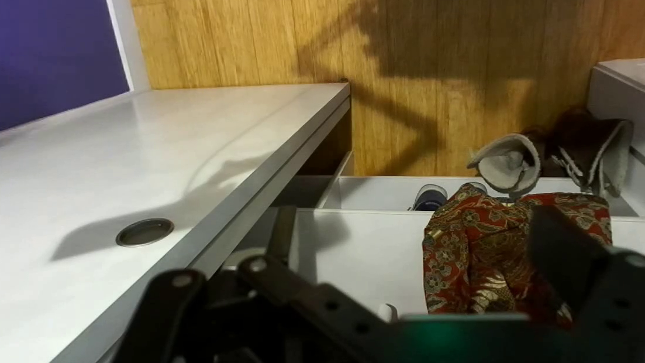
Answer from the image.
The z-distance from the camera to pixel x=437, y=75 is 49 in.
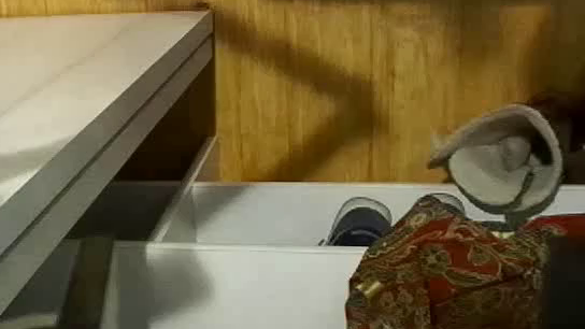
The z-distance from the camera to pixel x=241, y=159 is 56 in.
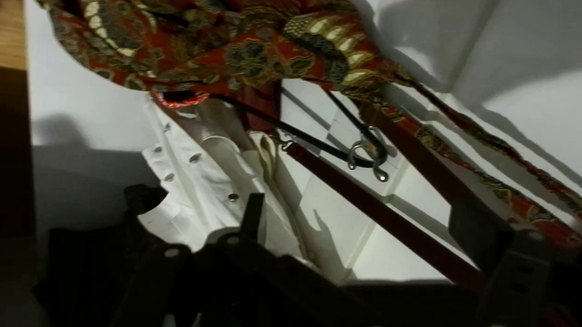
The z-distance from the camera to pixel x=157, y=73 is 22 in.
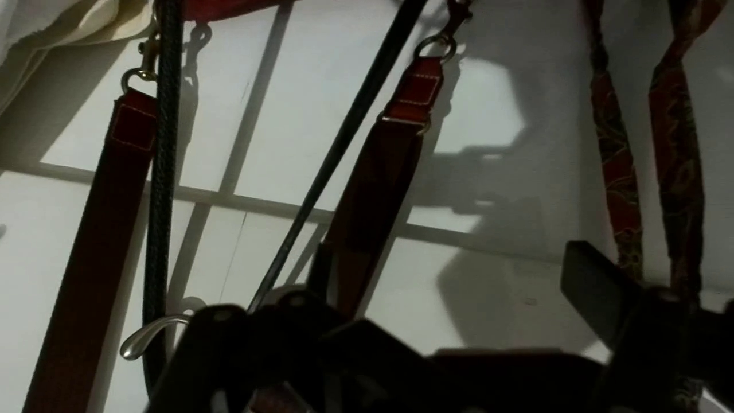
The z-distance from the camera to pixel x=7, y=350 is 9 in.
